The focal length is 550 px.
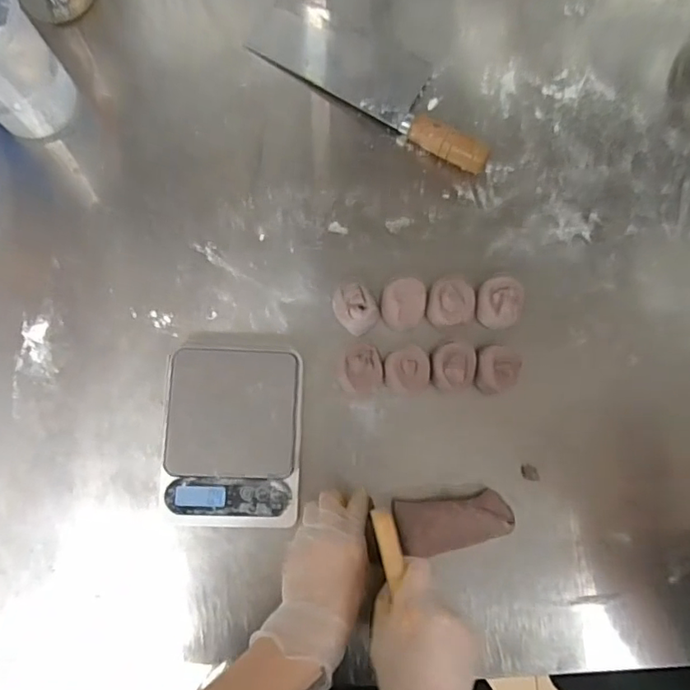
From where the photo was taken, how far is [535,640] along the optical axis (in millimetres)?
535

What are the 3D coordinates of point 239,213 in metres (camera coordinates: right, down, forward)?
(-0.114, -0.142, 0.591)

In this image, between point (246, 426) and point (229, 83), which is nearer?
point (246, 426)

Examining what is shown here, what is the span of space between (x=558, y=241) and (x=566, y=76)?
19.3 centimetres

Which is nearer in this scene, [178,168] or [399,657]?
[399,657]

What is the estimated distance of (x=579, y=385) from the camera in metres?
0.57

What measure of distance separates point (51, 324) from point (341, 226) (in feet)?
1.05

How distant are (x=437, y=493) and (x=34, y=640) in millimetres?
418

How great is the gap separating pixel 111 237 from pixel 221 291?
132 millimetres

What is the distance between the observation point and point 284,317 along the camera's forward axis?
0.58 meters

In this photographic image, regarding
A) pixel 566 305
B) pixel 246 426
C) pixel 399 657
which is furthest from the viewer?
pixel 566 305

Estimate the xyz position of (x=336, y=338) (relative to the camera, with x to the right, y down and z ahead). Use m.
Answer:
(-0.009, -0.007, 0.579)

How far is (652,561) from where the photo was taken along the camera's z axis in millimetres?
554

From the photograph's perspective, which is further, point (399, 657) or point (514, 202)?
point (514, 202)

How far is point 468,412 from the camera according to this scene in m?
0.57

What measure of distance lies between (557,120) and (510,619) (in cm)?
53.1

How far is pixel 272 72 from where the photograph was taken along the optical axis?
0.61 meters

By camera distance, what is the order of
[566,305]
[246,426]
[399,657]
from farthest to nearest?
[566,305] → [246,426] → [399,657]

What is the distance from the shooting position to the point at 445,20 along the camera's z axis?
71.7cm

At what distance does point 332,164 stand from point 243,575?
43.8 cm

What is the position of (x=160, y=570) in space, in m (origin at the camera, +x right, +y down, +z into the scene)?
(-0.182, 0.223, 0.543)

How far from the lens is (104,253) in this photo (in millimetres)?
581

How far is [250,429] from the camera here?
525mm
